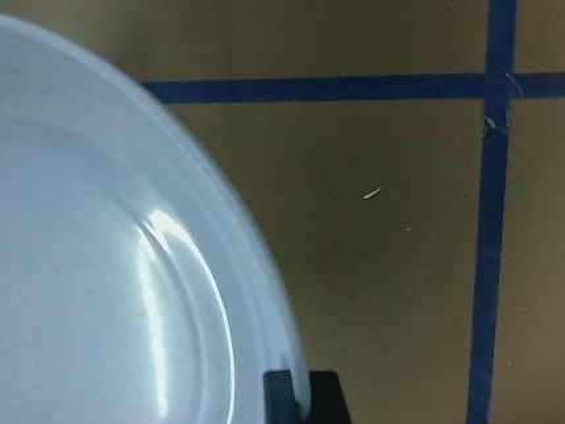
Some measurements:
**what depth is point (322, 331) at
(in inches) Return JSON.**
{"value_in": 11.4}

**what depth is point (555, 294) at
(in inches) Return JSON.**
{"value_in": 10.3}

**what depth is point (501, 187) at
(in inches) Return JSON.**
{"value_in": 10.0}

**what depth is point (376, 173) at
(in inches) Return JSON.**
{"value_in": 10.3}

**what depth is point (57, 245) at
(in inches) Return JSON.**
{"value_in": 7.2}

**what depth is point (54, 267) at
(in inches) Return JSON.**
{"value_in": 7.3}

